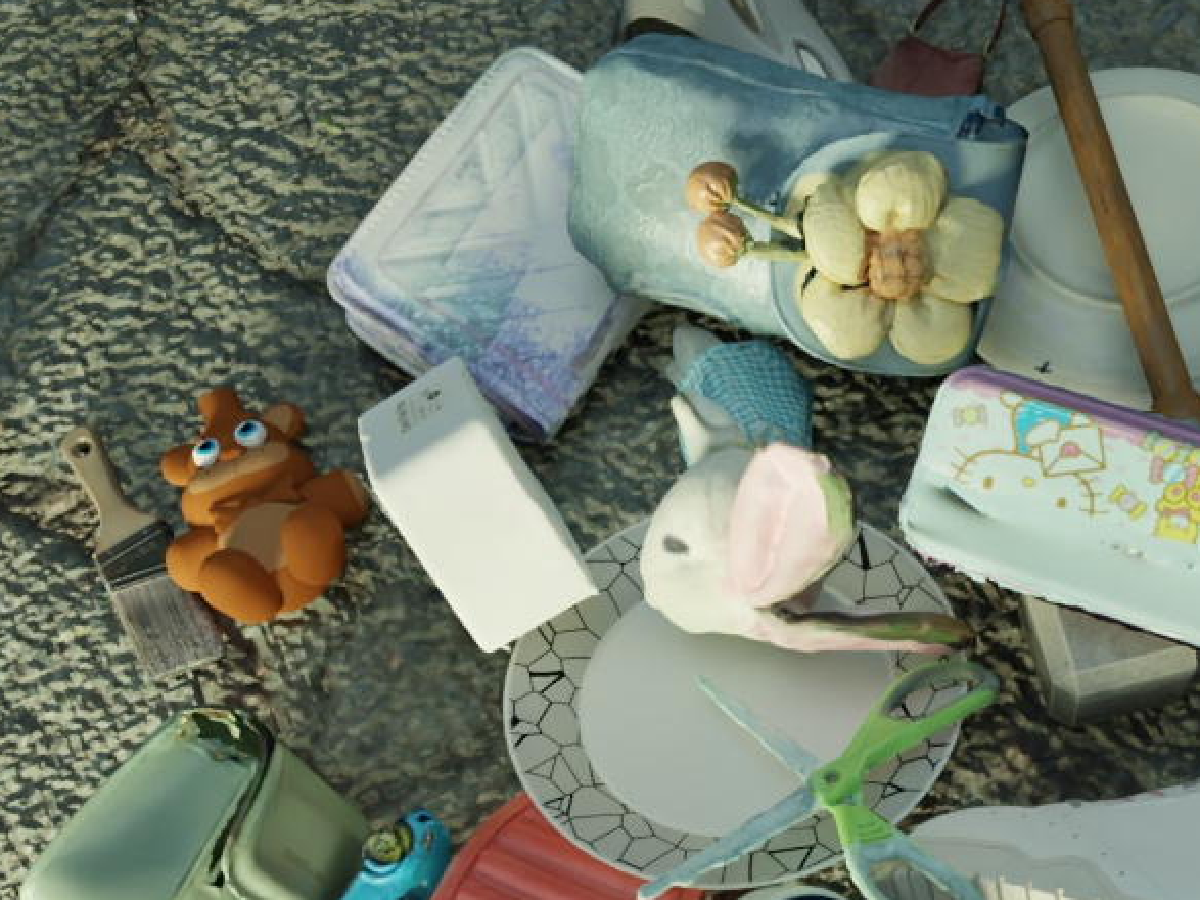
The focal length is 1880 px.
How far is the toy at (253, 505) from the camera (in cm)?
84.3
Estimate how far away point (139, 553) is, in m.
0.862
